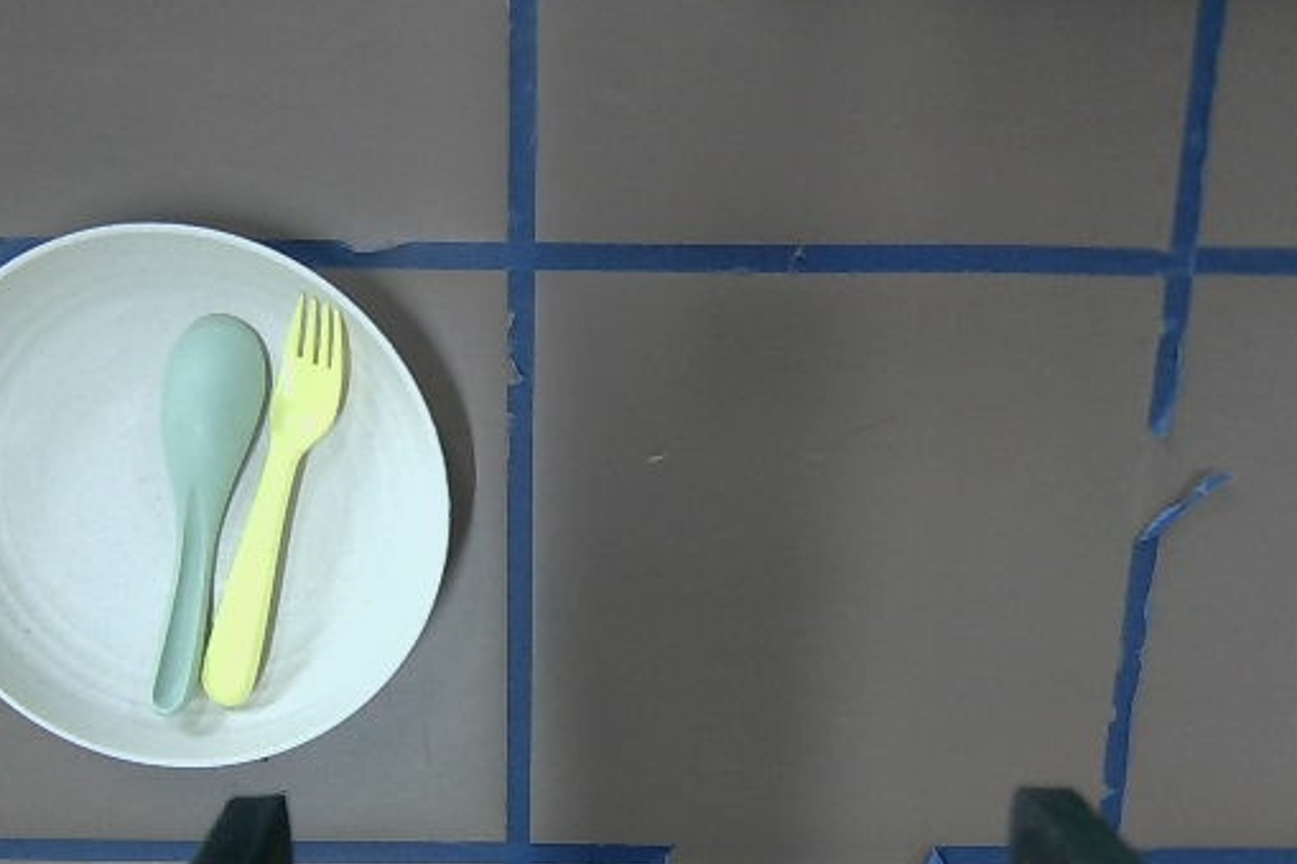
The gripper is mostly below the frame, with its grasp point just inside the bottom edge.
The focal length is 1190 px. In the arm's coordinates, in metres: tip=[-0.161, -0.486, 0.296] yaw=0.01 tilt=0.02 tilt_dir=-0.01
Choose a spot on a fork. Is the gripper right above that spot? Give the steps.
Fork: at (273, 541)
Where the gripper would land: (592, 476)
Gap right in the picture: about -0.119 m
Gap up in the picture: about -0.021 m
Picture right, in the arm's axes = (cos(yaw), sin(yaw)) = (cos(0.01), sin(0.01)) = (1.000, 0.010)
Picture up, in the arm's axes = (-sin(yaw), cos(yaw)) = (-0.010, 1.000)
Move = gap right * picture right + gap up * picture up = -0.119 * (1.000, 0.010) + (-0.021) * (-0.010, 1.000) = (-0.119, -0.022) m
New position = tip + move = (-0.161, -0.486) + (-0.119, -0.022) = (-0.280, -0.508) m
Length of the move = sqrt((-0.119)^2 + (-0.022)^2) = 0.121 m
Lined up (within 0.02 m)? 0.121 >= 0.02, so no
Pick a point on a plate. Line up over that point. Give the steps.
Plate: at (31, 513)
Where the gripper would land: (592, 476)
Gap right in the picture: about -0.211 m
Gap up in the picture: about -0.010 m
Picture right, in the arm's axes = (cos(yaw), sin(yaw)) = (cos(0.01), sin(0.01)) = (1.000, 0.010)
Picture up, in the arm's axes = (-sin(yaw), cos(yaw)) = (-0.010, 1.000)
Move = gap right * picture right + gap up * picture up = -0.211 * (1.000, 0.010) + (-0.010) * (-0.010, 1.000) = (-0.211, -0.012) m
New position = tip + move = (-0.161, -0.486) + (-0.211, -0.012) = (-0.372, -0.498) m
Length of the move = sqrt((-0.211)^2 + (-0.012)^2) = 0.211 m
Lined up before moving (within 0.02 m)? 0.211 >= 0.02, so no
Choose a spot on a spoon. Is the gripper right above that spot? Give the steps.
Spoon: at (200, 485)
Where the gripper would land: (592, 476)
Gap right in the picture: about -0.144 m
Gap up in the picture: about 0.001 m
Picture right, in the arm's axes = (cos(yaw), sin(yaw)) = (cos(0.01), sin(0.01)) = (1.000, 0.010)
Picture up, in the arm's axes = (-sin(yaw), cos(yaw)) = (-0.010, 1.000)
Move = gap right * picture right + gap up * picture up = -0.144 * (1.000, 0.010) + 0.001 * (-0.010, 1.000) = (-0.144, 0.000) m
New position = tip + move = (-0.161, -0.486) + (-0.144, 0.000) = (-0.305, -0.486) m
Length of the move = sqrt((-0.144)^2 + 0.000^2) = 0.144 m
Lined up (within 0.02 m)? 0.144 >= 0.02, so no
